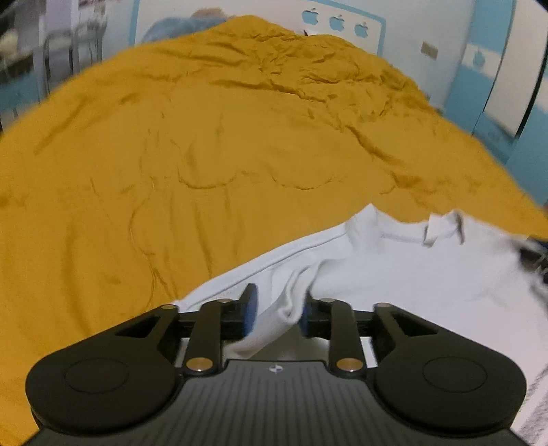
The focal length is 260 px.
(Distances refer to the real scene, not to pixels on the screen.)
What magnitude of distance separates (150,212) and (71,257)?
3.47 inches

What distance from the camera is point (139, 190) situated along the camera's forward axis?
0.785 feet

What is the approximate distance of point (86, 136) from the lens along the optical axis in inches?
12.34

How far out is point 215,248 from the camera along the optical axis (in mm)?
206

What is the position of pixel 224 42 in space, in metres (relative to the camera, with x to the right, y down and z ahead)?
(-0.207, -0.764, 0.821)

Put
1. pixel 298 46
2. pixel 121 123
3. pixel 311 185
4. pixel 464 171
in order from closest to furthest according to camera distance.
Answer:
1. pixel 311 185
2. pixel 121 123
3. pixel 464 171
4. pixel 298 46

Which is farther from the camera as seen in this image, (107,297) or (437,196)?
(437,196)

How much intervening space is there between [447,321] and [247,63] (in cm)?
99.4

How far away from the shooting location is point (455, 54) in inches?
49.62

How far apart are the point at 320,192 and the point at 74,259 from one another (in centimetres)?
26.3

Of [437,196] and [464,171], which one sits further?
[464,171]

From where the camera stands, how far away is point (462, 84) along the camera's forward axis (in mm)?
1318

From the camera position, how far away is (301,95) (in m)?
0.629

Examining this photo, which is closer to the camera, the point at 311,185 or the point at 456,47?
the point at 311,185

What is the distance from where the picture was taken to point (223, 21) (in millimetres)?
908

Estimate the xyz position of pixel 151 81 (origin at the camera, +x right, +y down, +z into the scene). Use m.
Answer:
(-0.344, -0.409, 0.559)

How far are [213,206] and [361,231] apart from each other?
0.457 ft

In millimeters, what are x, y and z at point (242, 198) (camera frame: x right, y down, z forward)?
(-33, -30, 256)

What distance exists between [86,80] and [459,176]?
0.932m

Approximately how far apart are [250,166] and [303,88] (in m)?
0.509

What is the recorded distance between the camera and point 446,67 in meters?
1.360

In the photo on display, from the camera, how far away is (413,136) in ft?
1.675

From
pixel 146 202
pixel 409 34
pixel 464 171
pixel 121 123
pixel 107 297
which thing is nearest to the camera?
pixel 107 297
